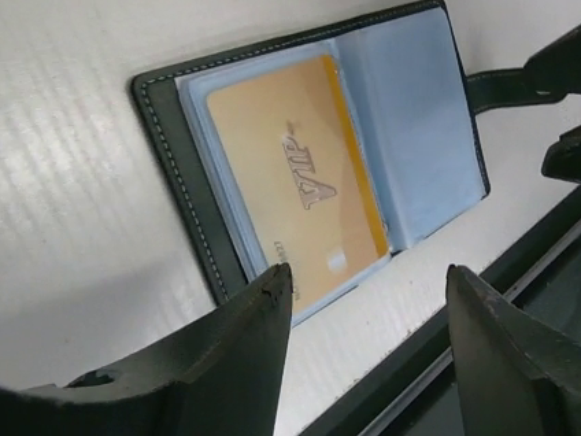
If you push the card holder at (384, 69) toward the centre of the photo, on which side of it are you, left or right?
right
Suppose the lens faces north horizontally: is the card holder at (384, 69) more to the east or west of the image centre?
east
